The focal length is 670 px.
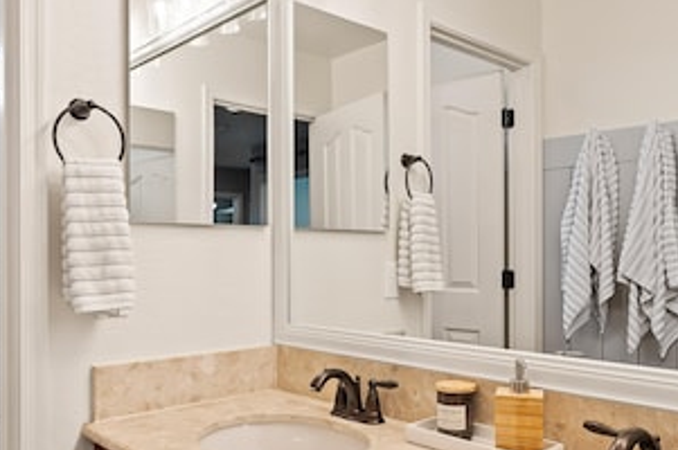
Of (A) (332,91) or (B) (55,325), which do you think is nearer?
(B) (55,325)

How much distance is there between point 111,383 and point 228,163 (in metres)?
0.68

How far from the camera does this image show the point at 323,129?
1.92 metres

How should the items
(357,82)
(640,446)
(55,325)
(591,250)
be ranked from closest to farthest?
(640,446), (591,250), (55,325), (357,82)

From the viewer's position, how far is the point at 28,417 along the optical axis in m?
1.50

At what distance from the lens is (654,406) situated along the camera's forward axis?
1149mm

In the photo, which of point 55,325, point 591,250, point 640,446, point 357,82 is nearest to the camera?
point 640,446

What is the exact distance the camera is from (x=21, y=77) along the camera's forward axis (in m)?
1.52

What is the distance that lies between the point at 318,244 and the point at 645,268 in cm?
93

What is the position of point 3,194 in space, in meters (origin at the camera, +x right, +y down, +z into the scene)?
(-0.76, -0.07, 1.51)

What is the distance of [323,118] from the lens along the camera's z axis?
1921 millimetres

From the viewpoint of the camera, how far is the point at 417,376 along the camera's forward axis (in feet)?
5.18

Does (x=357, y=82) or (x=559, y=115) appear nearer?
(x=559, y=115)

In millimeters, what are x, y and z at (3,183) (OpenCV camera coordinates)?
(-759, -92, 1521)

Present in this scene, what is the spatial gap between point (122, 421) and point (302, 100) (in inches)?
39.6

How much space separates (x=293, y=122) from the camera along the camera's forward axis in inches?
77.7

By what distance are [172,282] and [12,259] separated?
40cm

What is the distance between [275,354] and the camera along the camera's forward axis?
197 centimetres

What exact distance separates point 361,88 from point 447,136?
0.34m

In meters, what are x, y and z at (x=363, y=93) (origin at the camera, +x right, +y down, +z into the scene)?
(0.07, -0.36, 1.84)

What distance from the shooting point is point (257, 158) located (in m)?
1.98

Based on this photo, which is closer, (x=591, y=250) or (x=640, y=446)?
(x=640, y=446)

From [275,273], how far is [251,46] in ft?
2.20
